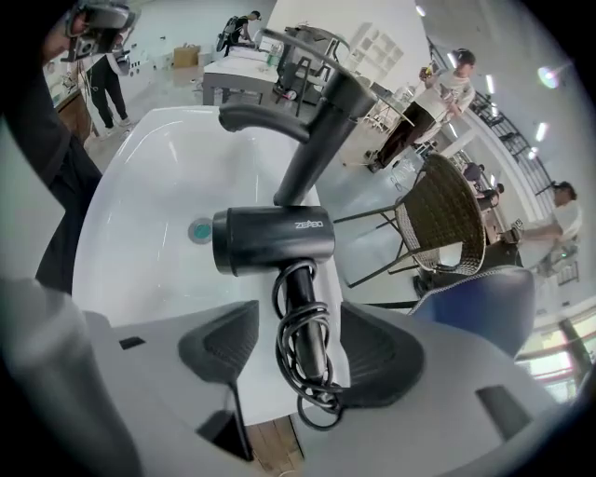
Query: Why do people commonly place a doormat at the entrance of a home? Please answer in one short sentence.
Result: A doormat allows people to wipe dirt and moisture from their shoes before entering.
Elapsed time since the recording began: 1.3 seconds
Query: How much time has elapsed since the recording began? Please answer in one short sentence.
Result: The elapsed time since the recording began is 1.3 seconds.
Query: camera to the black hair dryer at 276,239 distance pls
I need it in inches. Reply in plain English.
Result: Looks like 4.9 inches.
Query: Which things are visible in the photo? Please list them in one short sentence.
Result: A hair dryer, a faucet, a white basin, a woven chair, tables and several people are visible.
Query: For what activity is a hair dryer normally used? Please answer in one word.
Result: Drying
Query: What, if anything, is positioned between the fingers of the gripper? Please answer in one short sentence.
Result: The handle of a black hair dryer, with its cord wrapped around it, is between the gripper's fingers.
